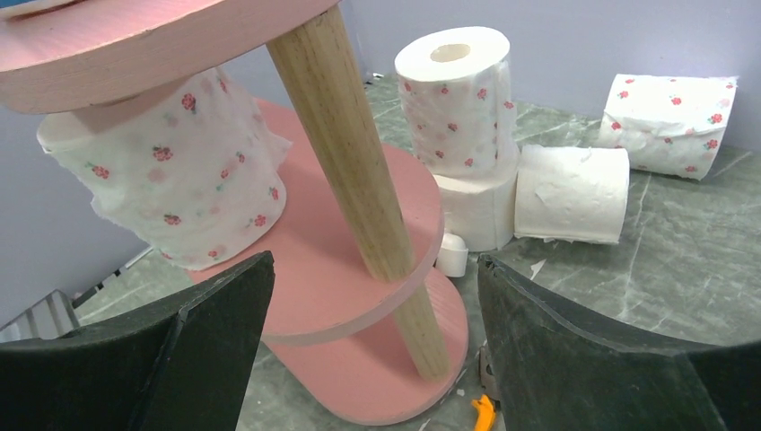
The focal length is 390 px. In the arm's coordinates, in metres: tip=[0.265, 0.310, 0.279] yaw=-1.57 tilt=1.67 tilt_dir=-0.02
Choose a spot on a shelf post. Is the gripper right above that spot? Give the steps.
Shelf post: pixel (359, 171)
Spot straight below the gripper: below the picture
Offset right in the picture ≈ -0.004 m
Offset up in the picture ≈ 0.044 m
Picture right, in the arm's axes = (cos(yaw), sin(yaw)) = (cos(-1.57), sin(-1.57)) = (0.001, -1.000)
Picture up, in the arm's axes = (-sin(yaw), cos(yaw)) = (1.000, 0.001)
Move = offset right × picture right + offset up × picture up = -0.004 × (0.001, -1.000) + 0.044 × (1.000, 0.001) = (0.044, 0.004) m
New position = tip + move = (0.265, 0.310) + (0.044, 0.004) = (0.309, 0.314) m
Length of the move = √(0.044² + 0.004²) = 0.044 m
Lined up (within 0.02 m)? 0.044 ≥ 0.02, so no
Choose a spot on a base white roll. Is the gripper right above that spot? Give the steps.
Base white roll: pixel (480, 211)
Spot straight below the gripper: below the picture
Offset right in the picture ≈ 0.058 m
Offset up in the picture ≈ 0.212 m
Picture right, in the arm's axes = (cos(yaw), sin(yaw)) = (cos(-1.57), sin(-1.57)) = (0.001, -1.000)
Picture up, in the arm's axes = (-sin(yaw), cos(yaw)) = (1.000, 0.001)
Move = offset right × picture right + offset up × picture up = 0.058 × (0.001, -1.000) + 0.212 × (1.000, 0.001) = (0.212, -0.058) m
New position = tip + move = (0.265, 0.310) + (0.212, -0.058) = (0.477, 0.252) m
Length of the move = √(0.212² + (-0.058)²) = 0.220 m
Lined up (within 0.02 m)? 0.220 ≥ 0.02, so no
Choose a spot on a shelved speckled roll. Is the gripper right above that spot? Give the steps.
Shelved speckled roll: pixel (170, 180)
Spot straight below the gripper: below the picture
Offset right in the picture ≈ -0.124 m
Offset up in the picture ≈ 0.082 m
Picture right, in the arm's axes = (cos(yaw), sin(yaw)) = (cos(-1.57), sin(-1.57)) = (0.001, -1.000)
Picture up, in the arm's axes = (-sin(yaw), cos(yaw)) = (1.000, 0.001)
Move = offset right × picture right + offset up × picture up = -0.124 × (0.001, -1.000) + 0.082 × (1.000, 0.001) = (0.082, 0.124) m
New position = tip + move = (0.265, 0.310) + (0.082, 0.124) = (0.347, 0.434) m
Length of the move = √(0.082² + 0.124²) = 0.149 m
Lined up (within 0.02 m)? 0.149 ≥ 0.02, so no
